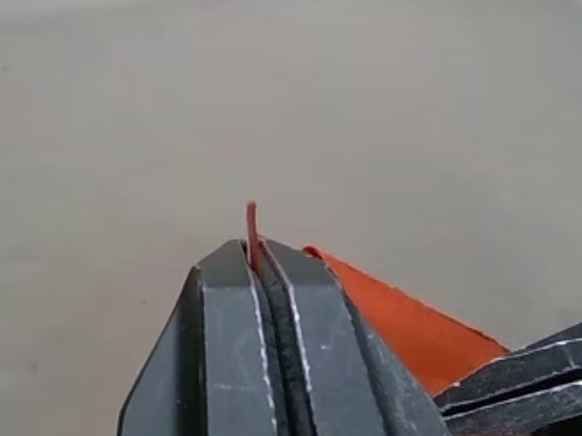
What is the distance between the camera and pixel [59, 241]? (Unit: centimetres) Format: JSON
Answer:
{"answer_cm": 12.6}
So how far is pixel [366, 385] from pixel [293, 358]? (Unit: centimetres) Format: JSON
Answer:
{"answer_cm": 0.7}
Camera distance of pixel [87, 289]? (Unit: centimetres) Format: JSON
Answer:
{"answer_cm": 12.3}
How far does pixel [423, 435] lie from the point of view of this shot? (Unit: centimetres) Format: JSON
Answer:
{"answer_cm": 6.6}
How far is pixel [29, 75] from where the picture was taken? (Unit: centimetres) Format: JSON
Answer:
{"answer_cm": 14.7}
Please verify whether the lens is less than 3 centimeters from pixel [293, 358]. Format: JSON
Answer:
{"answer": false}
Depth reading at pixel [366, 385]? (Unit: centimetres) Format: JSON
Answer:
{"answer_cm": 6.9}
